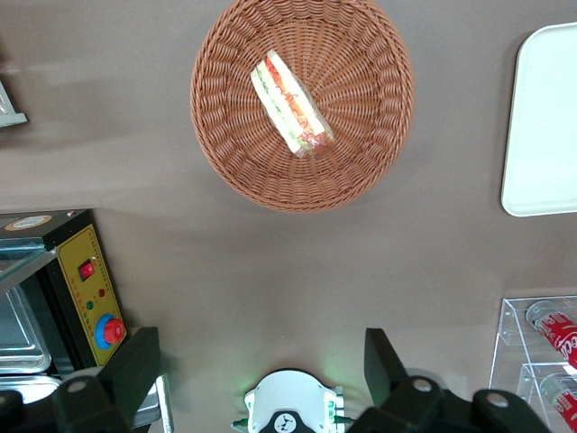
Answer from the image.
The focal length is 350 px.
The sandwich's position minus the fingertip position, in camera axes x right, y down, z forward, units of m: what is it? [0.012, -0.196, 0.256]
